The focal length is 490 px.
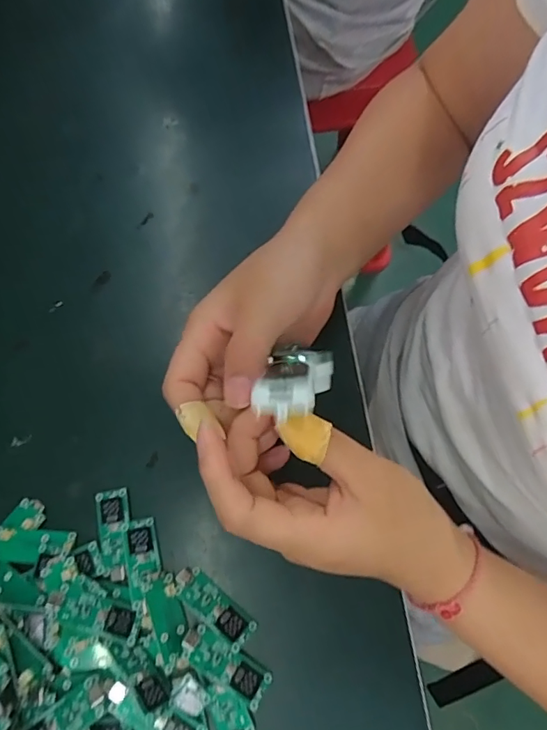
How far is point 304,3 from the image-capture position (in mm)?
617

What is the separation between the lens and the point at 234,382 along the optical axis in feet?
0.706

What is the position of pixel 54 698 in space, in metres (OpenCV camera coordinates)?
(-0.112, 0.171, 0.228)

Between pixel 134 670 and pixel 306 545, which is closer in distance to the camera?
pixel 306 545

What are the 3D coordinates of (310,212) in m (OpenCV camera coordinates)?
(0.020, -0.088, 0.297)

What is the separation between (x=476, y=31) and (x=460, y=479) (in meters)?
0.279

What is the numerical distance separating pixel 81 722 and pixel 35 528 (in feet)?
0.352

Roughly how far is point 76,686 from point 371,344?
357mm

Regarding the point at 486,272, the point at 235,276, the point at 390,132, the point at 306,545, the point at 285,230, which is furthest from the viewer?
the point at 390,132

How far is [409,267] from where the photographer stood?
1.683ft

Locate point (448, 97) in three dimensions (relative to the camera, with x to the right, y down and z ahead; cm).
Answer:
(11.0, -16.9, 33.4)

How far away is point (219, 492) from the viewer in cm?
18.6

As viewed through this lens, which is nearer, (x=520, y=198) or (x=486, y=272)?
(x=520, y=198)

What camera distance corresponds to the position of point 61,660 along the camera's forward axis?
9.50 inches

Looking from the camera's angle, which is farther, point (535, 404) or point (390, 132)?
point (390, 132)

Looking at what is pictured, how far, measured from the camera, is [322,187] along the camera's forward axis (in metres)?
0.314

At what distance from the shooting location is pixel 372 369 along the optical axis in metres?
0.450

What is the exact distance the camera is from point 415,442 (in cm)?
37.5

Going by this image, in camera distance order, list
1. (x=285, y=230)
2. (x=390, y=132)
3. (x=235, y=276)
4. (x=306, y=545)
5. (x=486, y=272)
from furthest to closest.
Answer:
(x=390, y=132) → (x=285, y=230) → (x=235, y=276) → (x=486, y=272) → (x=306, y=545)

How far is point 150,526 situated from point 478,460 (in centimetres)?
20.5

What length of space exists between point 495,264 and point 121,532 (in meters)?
0.237

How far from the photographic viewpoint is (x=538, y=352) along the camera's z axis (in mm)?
197

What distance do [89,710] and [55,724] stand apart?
19mm
